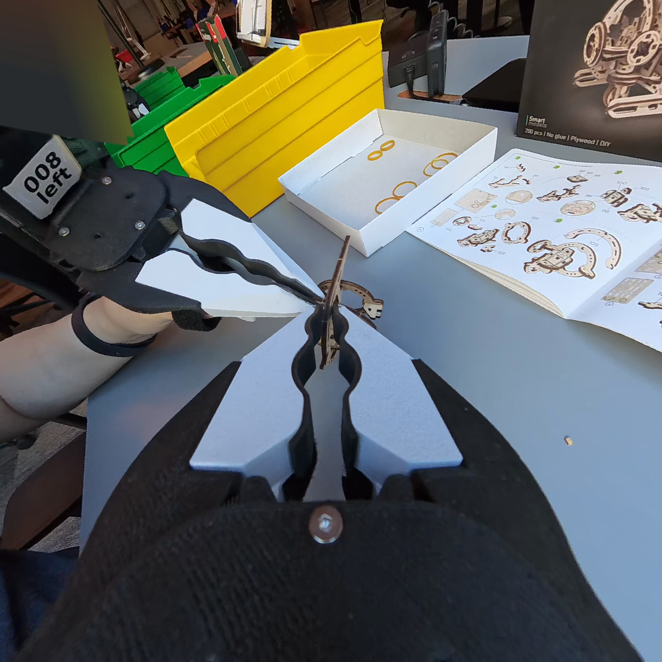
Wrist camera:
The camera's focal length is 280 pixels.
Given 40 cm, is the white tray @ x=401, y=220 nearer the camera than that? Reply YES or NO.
YES
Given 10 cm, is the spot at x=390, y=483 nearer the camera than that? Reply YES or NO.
YES
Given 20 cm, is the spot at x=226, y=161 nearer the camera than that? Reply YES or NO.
NO
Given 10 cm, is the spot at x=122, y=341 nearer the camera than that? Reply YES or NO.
NO
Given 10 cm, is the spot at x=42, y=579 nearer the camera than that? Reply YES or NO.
NO
